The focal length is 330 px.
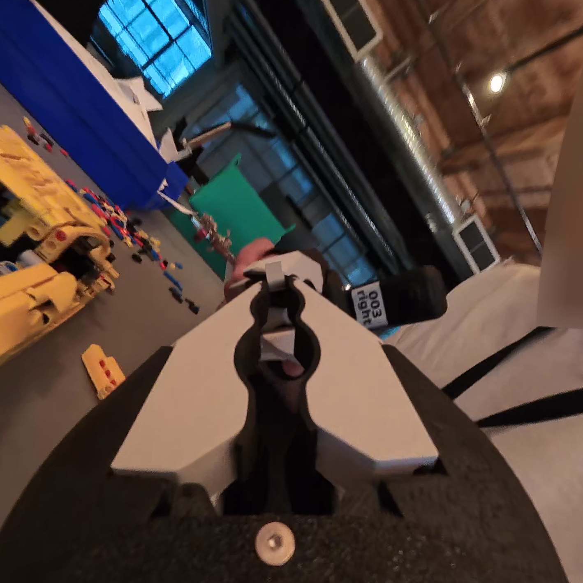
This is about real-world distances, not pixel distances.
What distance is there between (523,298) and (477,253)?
3999 mm

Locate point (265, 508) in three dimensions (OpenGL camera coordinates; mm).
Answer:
(-19, -159, -229)

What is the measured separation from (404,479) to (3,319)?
13.8 cm

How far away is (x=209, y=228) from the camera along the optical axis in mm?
1302

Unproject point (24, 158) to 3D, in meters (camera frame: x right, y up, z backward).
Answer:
(-0.141, 0.069, -0.176)

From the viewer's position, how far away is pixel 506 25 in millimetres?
2868

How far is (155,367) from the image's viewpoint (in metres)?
0.09

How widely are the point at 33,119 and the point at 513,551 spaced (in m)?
0.63

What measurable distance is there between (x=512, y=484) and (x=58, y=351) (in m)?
0.23

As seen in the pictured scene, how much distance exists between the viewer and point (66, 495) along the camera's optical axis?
0.182 ft

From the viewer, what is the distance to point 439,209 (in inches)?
151.95

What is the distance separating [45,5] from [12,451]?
4.969ft

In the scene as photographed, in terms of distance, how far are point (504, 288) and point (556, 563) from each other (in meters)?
0.39

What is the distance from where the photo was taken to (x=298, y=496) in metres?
0.29

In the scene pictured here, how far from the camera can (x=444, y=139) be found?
167.61 inches

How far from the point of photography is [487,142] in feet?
9.59

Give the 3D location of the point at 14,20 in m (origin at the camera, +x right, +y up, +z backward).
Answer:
(-0.350, 0.338, -0.434)

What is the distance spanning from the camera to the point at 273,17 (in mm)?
5070
